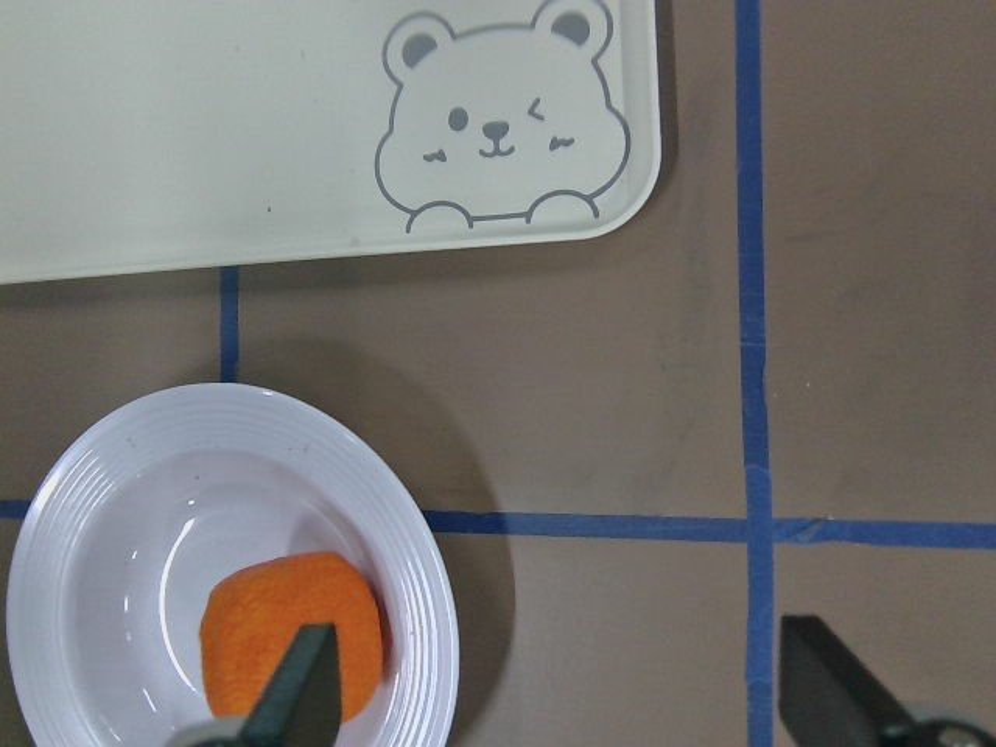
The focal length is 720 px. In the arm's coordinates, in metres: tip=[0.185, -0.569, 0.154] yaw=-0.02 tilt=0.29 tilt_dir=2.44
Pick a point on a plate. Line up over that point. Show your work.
Plate: pixel (203, 481)
Going straight down, the gripper lands at: (613, 530)
Gap right in the picture ≈ -0.186 m
Gap up in the picture ≈ 0.024 m
Picture right, in the arm's axes = (cos(yaw), sin(yaw)) = (cos(-0.02), sin(-0.02)) = (1.000, -0.020)
Picture up, in the arm's axes = (-sin(yaw), cos(yaw)) = (0.020, 1.000)
Move = gap right · picture right + gap up · picture up = -0.186 · (1.000, -0.020) + 0.024 · (0.020, 1.000) = (-0.186, 0.028) m
Target = tip + move = (0.185, -0.569) + (-0.186, 0.028) = (-0.001, -0.541) m
Distance to move = √((-0.186)² + 0.028²) = 0.188 m
Lined up to begin with (within 0.02 m)? 0.188 ≥ 0.02, so no
